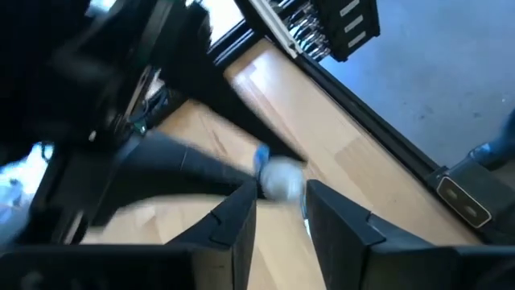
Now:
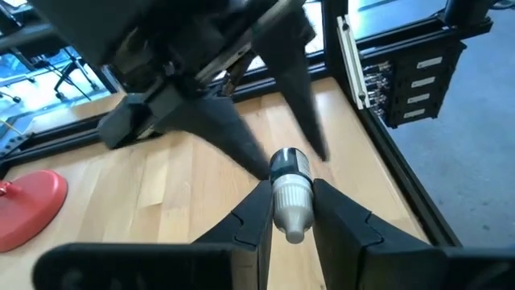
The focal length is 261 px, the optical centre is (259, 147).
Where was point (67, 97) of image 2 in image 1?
hidden
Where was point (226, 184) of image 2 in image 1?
hidden
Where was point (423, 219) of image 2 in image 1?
[373, 133]
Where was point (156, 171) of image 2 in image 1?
hidden
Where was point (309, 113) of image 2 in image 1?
moved
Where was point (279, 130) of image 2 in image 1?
hidden
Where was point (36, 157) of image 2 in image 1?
hidden
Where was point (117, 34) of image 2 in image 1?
moved
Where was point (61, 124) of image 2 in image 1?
hidden
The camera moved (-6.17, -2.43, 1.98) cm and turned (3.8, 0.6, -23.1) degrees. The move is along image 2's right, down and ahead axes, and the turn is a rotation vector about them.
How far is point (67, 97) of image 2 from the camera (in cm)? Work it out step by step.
Same point in image 1: hidden, so can't triangulate
Estimated depth ≈ 264.5 cm
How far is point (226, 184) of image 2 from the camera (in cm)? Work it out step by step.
Same point in image 1: hidden, so can't triangulate
Estimated depth ≈ 39.9 cm
